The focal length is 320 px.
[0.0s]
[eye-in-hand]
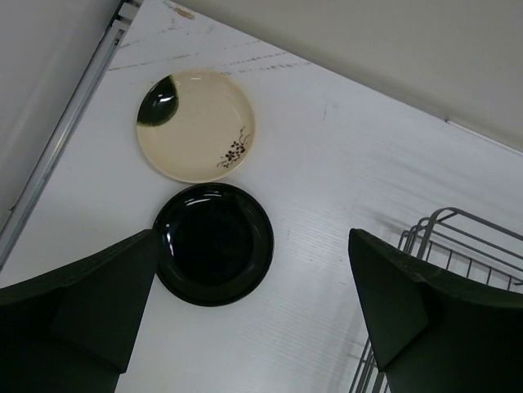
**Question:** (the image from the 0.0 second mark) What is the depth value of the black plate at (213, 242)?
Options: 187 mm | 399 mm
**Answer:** 399 mm

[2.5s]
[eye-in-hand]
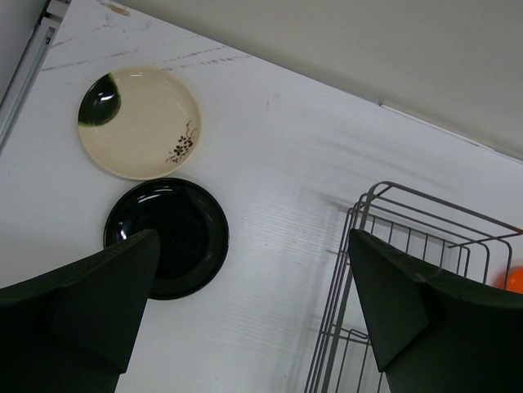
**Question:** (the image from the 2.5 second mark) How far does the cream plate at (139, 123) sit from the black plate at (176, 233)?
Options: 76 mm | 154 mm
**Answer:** 154 mm

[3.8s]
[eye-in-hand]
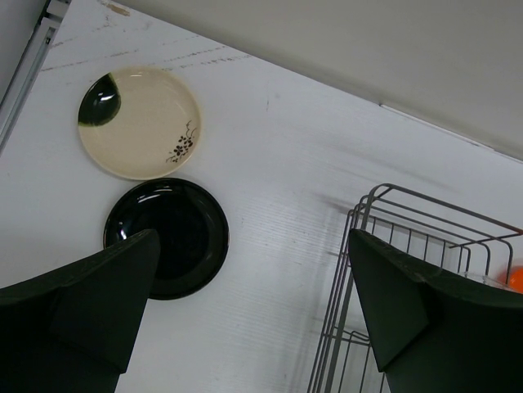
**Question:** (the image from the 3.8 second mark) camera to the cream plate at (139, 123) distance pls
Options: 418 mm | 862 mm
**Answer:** 418 mm

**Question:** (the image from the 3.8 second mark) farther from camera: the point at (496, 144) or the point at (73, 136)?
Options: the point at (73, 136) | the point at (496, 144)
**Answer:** the point at (496, 144)

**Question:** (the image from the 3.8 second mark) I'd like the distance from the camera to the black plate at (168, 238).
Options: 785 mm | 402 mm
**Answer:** 402 mm

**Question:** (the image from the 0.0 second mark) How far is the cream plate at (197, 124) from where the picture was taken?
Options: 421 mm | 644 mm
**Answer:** 421 mm

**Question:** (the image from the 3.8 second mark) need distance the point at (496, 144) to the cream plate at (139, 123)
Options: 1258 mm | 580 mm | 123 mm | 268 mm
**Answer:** 580 mm

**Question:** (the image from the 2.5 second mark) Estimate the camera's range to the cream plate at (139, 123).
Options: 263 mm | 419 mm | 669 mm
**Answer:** 419 mm

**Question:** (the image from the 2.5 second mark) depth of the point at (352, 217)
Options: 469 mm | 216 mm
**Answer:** 469 mm

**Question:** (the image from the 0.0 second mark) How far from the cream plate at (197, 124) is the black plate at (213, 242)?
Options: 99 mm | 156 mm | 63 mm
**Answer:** 156 mm

